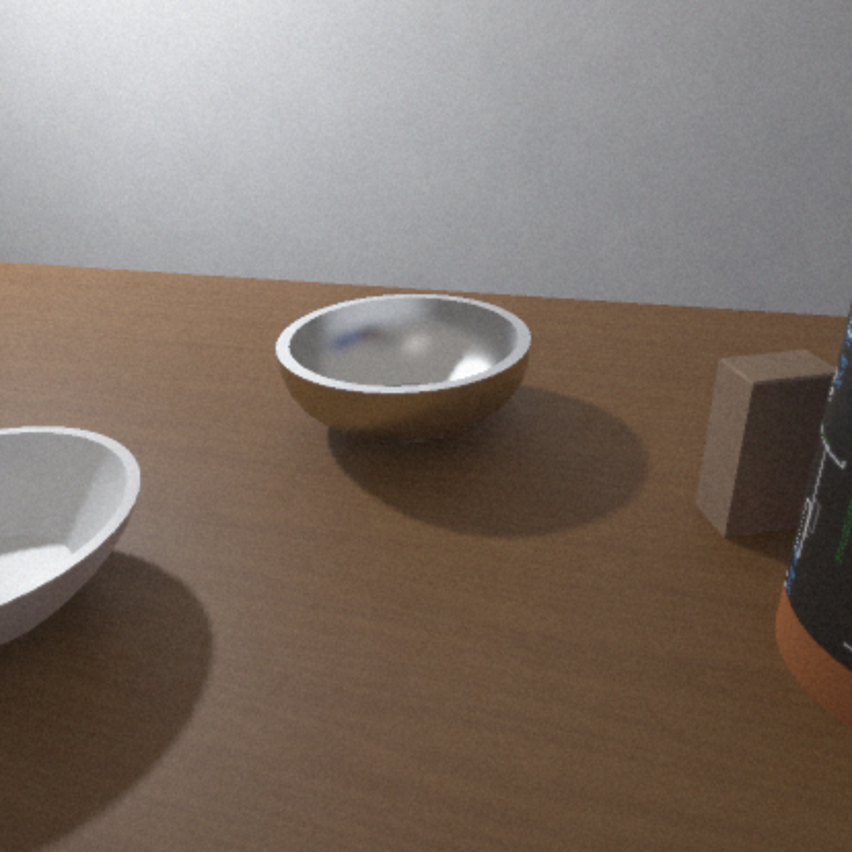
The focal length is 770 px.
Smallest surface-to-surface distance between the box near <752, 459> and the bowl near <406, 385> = 7 centimetres
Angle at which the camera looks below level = 29°
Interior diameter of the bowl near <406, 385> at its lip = 9 centimetres
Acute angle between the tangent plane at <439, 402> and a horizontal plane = 86°
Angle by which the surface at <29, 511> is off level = 44°
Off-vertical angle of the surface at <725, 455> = 0°
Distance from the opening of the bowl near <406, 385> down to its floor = 3 centimetres
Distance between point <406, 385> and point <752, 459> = 15 centimetres
